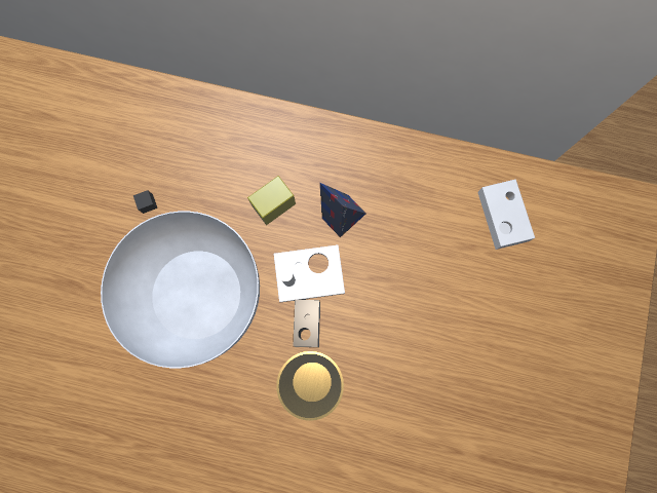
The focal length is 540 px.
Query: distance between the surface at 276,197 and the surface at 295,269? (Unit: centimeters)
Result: 11.0 centimeters
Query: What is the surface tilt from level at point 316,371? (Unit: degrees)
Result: 1 degree
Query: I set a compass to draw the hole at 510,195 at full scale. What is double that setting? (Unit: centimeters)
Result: 1.4 centimeters
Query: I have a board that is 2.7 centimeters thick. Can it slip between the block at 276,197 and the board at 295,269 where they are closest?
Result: yes
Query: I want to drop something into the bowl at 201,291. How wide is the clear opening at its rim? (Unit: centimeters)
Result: 20.4 centimeters
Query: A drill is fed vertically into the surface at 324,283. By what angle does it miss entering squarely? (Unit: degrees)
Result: 0 degrees
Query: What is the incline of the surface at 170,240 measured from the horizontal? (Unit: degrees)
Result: 56 degrees
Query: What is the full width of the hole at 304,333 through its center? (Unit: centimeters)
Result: 1.7 centimeters
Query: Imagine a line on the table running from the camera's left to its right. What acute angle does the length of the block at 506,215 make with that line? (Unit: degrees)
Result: 76 degrees
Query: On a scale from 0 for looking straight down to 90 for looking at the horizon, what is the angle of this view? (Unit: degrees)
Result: 11 degrees
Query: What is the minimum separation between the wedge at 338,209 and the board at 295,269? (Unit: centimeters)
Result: 1.3 centimeters
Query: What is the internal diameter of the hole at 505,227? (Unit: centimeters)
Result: 2.0 centimeters
